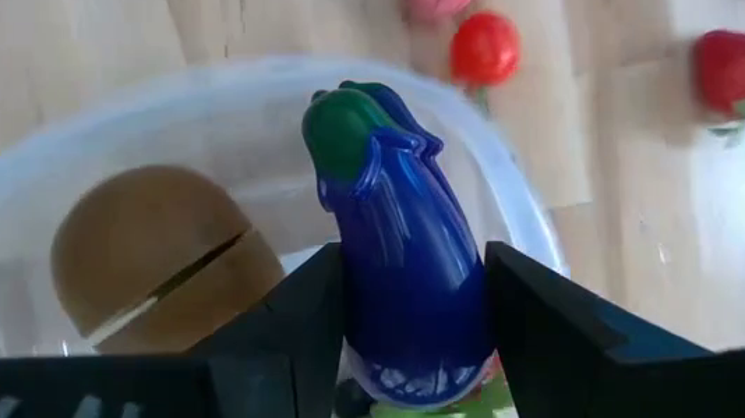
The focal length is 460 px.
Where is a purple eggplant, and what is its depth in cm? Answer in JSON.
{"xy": [396, 252], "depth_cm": 8.8}
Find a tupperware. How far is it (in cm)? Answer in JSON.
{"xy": [21, 212], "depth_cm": 15.0}
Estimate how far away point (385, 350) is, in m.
0.092
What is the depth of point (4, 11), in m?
0.146
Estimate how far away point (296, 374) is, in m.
0.062
